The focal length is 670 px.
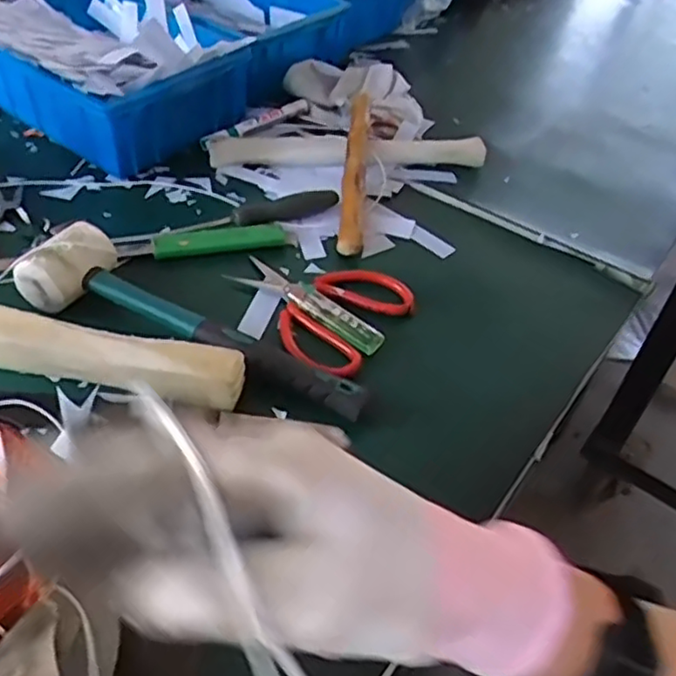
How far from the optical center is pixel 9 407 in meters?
0.435

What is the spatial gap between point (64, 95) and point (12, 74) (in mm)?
101

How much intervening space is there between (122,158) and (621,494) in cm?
103.7

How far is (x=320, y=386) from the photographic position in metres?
0.473

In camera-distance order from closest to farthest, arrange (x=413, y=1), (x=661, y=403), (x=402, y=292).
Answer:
(x=402, y=292) → (x=413, y=1) → (x=661, y=403)

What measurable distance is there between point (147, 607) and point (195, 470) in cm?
3.9

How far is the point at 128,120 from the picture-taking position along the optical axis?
0.624 meters

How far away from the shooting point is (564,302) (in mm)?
637

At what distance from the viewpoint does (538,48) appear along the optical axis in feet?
3.993

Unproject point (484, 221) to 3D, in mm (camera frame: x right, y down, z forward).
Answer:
(143, -114, 657)

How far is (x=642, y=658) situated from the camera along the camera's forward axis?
0.805ft

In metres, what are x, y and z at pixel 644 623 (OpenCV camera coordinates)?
(0.115, 0.107, 0.252)

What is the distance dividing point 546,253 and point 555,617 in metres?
0.462

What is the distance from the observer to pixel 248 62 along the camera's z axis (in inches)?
27.91

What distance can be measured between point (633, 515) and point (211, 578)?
1245 mm

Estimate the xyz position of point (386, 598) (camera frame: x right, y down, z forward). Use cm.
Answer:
(1.4, 7.4, 18.9)

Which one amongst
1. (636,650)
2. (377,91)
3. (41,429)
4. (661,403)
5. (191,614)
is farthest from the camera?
(661,403)

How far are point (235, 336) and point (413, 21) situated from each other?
0.648 meters

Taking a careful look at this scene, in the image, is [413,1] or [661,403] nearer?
[413,1]

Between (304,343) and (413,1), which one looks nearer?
(304,343)

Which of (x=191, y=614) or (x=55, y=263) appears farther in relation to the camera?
(x=55, y=263)

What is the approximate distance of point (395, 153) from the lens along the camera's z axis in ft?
2.306

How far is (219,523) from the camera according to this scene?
179 millimetres
